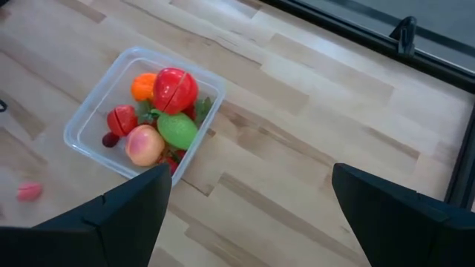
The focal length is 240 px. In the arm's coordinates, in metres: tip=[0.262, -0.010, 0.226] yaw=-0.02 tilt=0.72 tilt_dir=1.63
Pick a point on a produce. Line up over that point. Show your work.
Produce: at (145, 143)
Where the gripper would land: (256, 206)
Offset right in the picture ≈ -0.146 m
Offset up in the picture ≈ 0.078 m
Picture right, in the arm's axes = (cos(yaw), sin(yaw)) = (cos(-0.02), sin(-0.02)) = (1.000, -0.020)
Picture up, in the arm's axes = (-sin(yaw), cos(yaw)) = (0.020, 1.000)
Move = offset right × picture right + offset up × picture up = -0.146 × (1.000, -0.020) + 0.078 × (0.020, 1.000) = (-0.144, 0.081) m
Goal = tip + move = (0.262, -0.010) + (-0.144, 0.081) = (0.118, 0.071) m
Length of the move = √((-0.144)² + 0.081²) = 0.165 m
Lined up before the move (within 0.02 m)? 0.165 ≥ 0.02, so no
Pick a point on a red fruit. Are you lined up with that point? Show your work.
Red fruit: at (175, 86)
Where the gripper would land: (256, 206)
Offset right in the picture ≈ -0.099 m
Offset up in the picture ≈ 0.142 m
Picture right, in the arm's axes = (cos(yaw), sin(yaw)) = (cos(-0.02), sin(-0.02)) = (1.000, -0.020)
Picture up, in the arm's axes = (-sin(yaw), cos(yaw)) = (0.020, 1.000)
Move = offset right × picture right + offset up × picture up = -0.099 × (1.000, -0.020) + 0.142 × (0.020, 1.000) = (-0.096, 0.144) m
Goal = tip + move = (0.262, -0.010) + (-0.096, 0.144) = (0.166, 0.134) m
Length of the move = √((-0.096)² + 0.144²) = 0.173 m
Lined up (within 0.02 m)? 0.173 ≥ 0.02, so no
